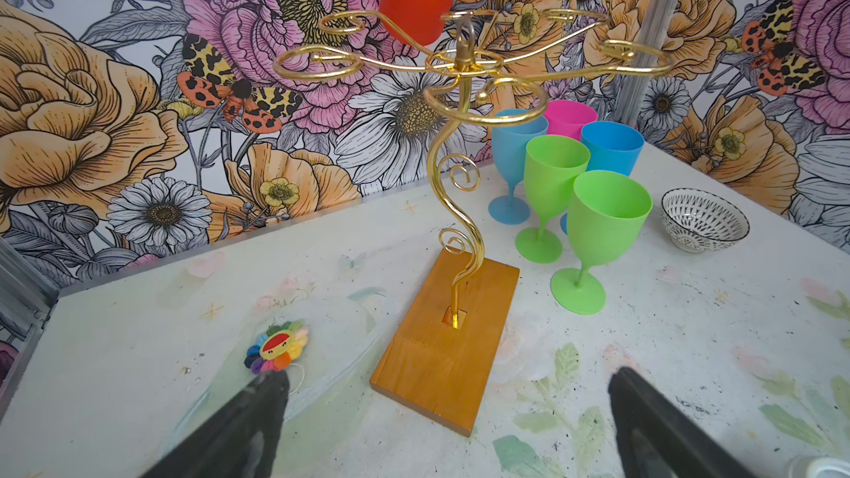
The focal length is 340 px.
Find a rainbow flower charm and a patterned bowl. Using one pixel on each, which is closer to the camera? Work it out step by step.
Rainbow flower charm: at (276, 349), depth ≈ 40.3 cm
Patterned bowl: at (704, 221), depth ≈ 54.8 cm
Compare the depths: 40.3 < 54.8
Closer to the camera: rainbow flower charm
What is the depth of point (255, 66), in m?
0.484
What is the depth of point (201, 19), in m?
0.432
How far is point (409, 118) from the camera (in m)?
0.633
